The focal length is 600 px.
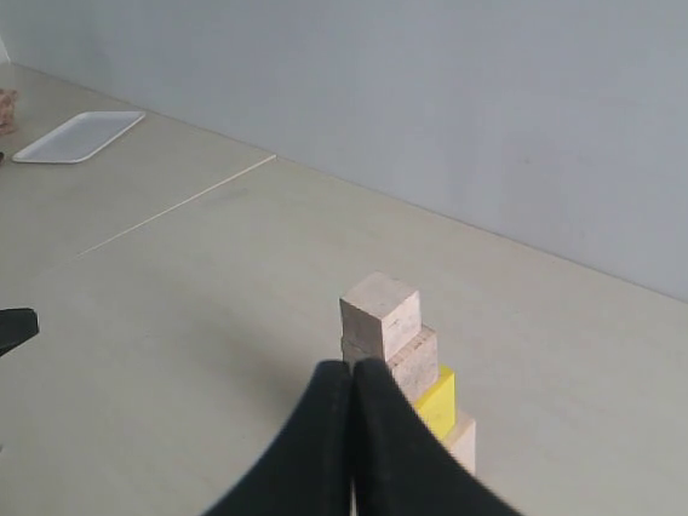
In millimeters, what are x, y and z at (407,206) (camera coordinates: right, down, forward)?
(96, -78, 898)

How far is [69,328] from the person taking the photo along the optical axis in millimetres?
765

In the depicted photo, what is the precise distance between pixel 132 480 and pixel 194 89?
776 mm

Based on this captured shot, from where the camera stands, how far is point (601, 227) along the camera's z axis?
699mm

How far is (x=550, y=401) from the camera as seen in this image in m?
0.591

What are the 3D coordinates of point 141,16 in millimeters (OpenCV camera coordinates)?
(-383, -456, 1120)

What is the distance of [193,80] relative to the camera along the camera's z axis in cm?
112.3

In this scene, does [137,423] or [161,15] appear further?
[161,15]

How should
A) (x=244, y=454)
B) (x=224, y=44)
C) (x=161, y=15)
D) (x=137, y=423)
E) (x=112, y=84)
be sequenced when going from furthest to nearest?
(x=112, y=84), (x=161, y=15), (x=224, y=44), (x=137, y=423), (x=244, y=454)

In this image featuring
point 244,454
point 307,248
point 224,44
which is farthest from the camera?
point 224,44

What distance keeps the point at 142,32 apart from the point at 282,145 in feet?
1.269

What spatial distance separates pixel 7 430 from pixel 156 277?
10.18 inches

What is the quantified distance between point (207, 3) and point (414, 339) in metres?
0.764

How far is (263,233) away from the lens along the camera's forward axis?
2.897 ft

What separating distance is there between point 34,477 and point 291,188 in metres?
0.550

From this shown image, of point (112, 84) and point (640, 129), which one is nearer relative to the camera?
point (640, 129)

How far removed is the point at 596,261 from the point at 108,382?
590 millimetres

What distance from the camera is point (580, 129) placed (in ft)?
2.125

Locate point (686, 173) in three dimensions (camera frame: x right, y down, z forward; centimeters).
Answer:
(34.0, -8.4, 59.6)

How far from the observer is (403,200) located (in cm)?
90.6

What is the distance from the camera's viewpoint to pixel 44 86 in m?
1.534

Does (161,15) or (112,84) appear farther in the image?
(112,84)

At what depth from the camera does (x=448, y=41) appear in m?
0.698
